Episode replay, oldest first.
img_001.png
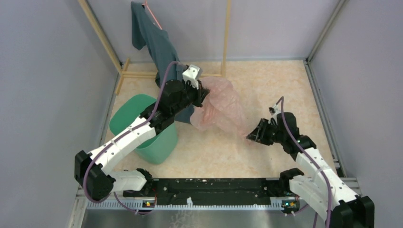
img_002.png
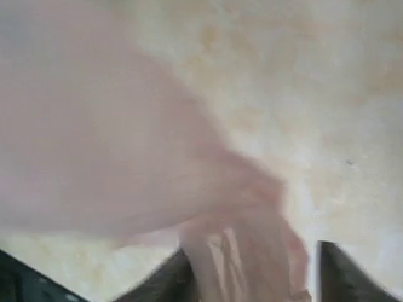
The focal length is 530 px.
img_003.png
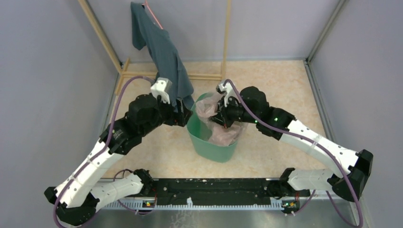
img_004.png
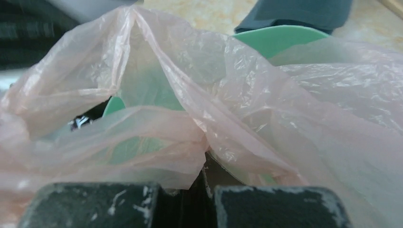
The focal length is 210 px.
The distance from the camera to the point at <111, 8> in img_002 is 34.1cm.
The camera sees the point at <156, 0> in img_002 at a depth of 31.1cm.
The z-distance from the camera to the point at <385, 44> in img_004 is 36.9cm.
